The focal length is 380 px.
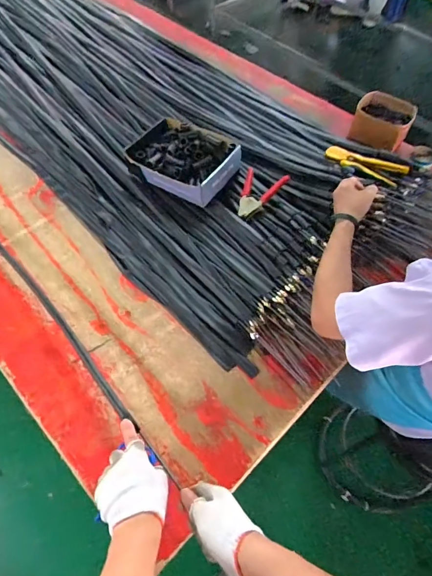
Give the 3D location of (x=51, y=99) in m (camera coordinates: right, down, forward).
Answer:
(-0.532, -0.606, 1.222)

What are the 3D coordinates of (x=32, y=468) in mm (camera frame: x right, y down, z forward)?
(-612, 604, 1268)

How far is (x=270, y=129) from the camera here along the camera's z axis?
1131 mm

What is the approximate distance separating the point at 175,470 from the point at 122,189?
701mm

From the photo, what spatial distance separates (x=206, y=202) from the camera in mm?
940

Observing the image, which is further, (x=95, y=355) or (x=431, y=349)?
(x=95, y=355)

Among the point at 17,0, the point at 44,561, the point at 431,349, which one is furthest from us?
the point at 17,0

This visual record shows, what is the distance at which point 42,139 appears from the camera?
44.68 inches

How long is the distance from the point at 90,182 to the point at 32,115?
38.1cm

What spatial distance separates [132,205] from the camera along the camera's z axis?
98.3 cm

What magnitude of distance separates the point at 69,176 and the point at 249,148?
1.677 ft

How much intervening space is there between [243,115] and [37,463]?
1319 mm

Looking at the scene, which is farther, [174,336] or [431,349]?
[174,336]

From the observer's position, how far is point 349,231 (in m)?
0.776

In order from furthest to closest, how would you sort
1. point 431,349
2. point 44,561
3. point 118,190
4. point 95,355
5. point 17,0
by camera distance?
point 17,0 → point 44,561 → point 118,190 → point 95,355 → point 431,349

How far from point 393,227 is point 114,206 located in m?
0.682

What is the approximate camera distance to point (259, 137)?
1115 millimetres

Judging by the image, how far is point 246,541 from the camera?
0.480 m

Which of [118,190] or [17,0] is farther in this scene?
[17,0]

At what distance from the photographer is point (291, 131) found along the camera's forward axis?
1.116 m

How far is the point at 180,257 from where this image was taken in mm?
879

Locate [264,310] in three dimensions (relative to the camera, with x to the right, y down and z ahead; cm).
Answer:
(10.3, 4.7, 80.3)

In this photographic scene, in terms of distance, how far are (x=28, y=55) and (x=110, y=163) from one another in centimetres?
68.5
